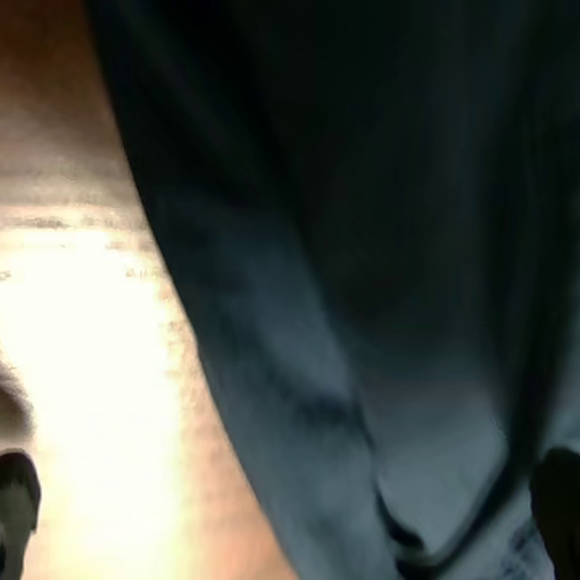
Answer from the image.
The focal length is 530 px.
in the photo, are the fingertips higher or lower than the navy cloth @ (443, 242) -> lower
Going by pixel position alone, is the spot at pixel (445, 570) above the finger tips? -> no
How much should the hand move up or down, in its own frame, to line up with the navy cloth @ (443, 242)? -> 3.1 centimetres up
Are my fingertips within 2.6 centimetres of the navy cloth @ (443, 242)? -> no
